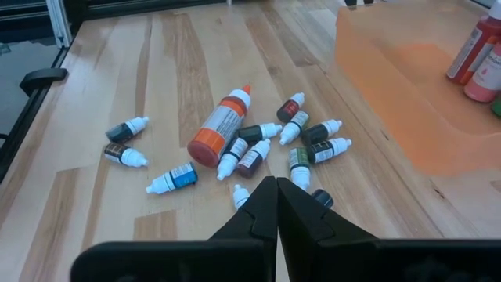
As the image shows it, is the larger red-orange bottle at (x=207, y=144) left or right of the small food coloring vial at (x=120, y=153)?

Right

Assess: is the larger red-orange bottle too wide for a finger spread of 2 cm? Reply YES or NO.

YES

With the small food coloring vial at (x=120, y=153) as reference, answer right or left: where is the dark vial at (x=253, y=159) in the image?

Right

